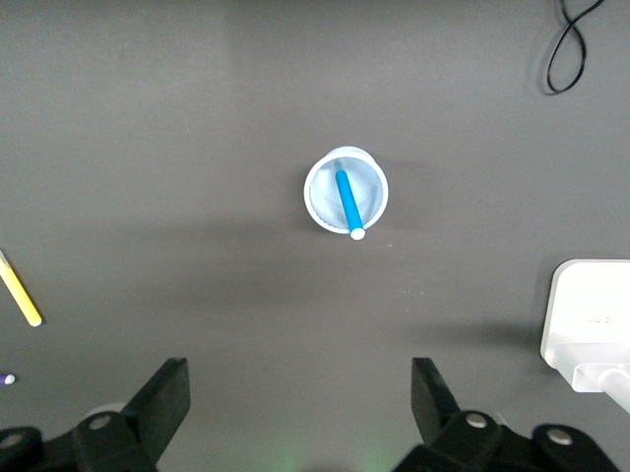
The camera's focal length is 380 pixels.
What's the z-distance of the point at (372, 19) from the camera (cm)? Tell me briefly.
In camera coordinates, the point at (372, 19) has a depth of 44.5 cm.

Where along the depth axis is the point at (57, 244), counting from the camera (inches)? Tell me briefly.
The estimated depth of the point at (57, 244) from the camera is 22.2 in.

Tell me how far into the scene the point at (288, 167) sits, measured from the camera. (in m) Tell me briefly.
The distance between the lens and the point at (288, 167) is 0.505 m.

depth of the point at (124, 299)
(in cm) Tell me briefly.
The point at (124, 299) appears at a camera distance of 58.4 cm.

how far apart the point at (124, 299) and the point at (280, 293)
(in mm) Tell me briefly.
From the point at (124, 299) to the point at (280, 293) it is 244 mm.

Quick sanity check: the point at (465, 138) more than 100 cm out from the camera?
Nope.

